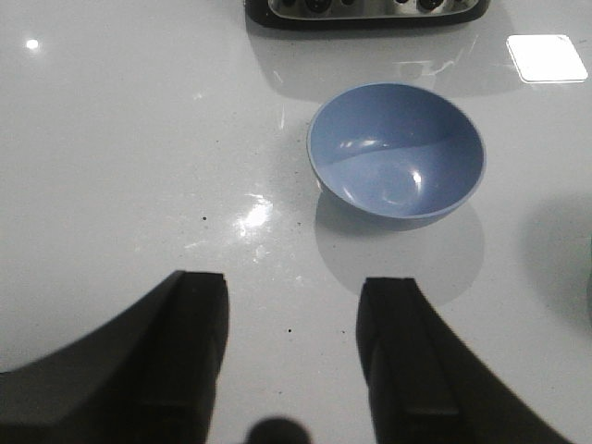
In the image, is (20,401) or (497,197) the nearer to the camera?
(20,401)

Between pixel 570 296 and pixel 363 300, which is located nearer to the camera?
pixel 363 300

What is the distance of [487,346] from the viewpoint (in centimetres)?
31.7

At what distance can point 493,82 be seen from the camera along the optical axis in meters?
0.46

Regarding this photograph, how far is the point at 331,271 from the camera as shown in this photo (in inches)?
13.69

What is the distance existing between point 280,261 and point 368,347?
25.5 cm

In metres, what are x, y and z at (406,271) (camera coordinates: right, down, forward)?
(0.084, 0.054, 0.348)

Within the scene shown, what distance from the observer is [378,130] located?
404 millimetres

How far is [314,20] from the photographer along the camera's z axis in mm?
472

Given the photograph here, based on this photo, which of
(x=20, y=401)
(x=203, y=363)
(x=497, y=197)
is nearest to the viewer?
(x=20, y=401)

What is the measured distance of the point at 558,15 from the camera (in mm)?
520

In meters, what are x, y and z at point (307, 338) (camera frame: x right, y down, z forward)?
(0.008, 0.096, 0.320)

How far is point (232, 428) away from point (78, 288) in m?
0.15

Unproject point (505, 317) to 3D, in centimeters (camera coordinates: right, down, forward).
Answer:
(15.0, 8.4, 32.8)

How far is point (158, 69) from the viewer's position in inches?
18.51

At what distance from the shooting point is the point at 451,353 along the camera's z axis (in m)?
0.09

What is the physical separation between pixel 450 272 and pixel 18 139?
1.294 feet

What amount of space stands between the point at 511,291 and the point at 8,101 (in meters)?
0.48

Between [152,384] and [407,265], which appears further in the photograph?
[407,265]

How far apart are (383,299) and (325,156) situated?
0.951 feet

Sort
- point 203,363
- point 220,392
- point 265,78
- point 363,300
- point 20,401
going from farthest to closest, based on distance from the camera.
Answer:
point 265,78 > point 220,392 > point 363,300 > point 203,363 > point 20,401

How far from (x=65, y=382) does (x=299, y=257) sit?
288 millimetres

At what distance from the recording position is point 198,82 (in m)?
0.46
